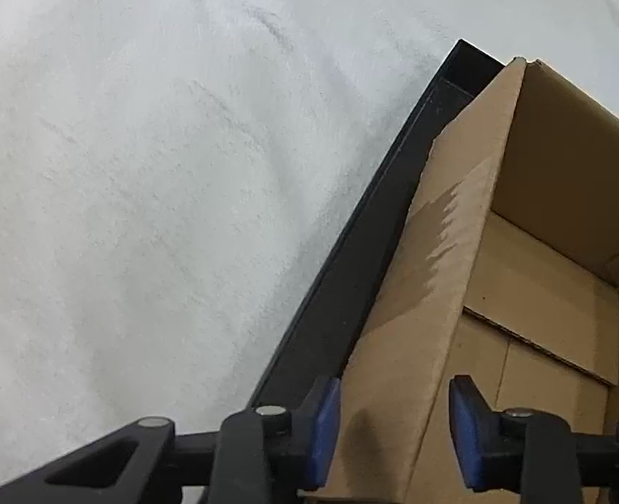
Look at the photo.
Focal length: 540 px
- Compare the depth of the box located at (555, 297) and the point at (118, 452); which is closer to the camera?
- The point at (118, 452).
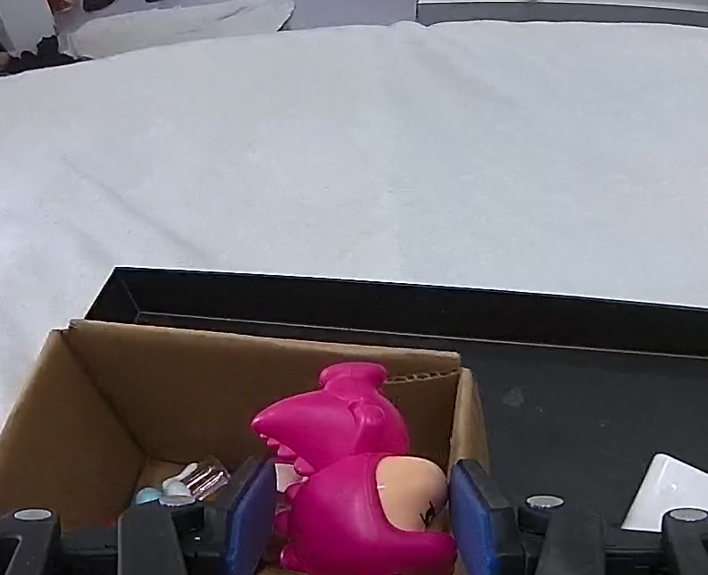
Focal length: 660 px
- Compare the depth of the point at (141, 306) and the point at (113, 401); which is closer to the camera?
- The point at (113, 401).
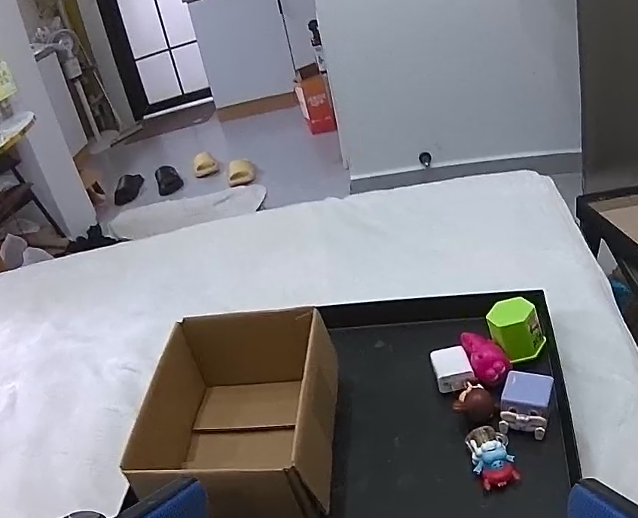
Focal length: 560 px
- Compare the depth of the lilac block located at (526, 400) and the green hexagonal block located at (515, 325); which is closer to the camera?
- The lilac block.
